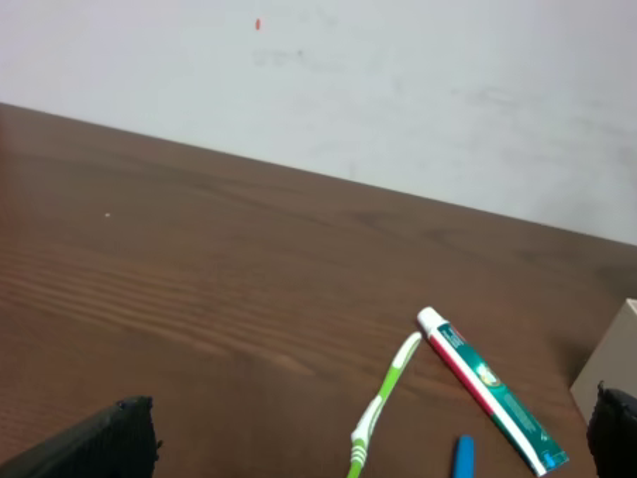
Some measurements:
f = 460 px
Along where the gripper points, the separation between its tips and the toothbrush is 13.0cm.
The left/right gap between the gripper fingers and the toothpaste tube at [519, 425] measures 10.2cm right.
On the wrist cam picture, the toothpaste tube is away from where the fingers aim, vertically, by 16.1cm down.
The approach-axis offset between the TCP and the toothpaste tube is 15.0cm.
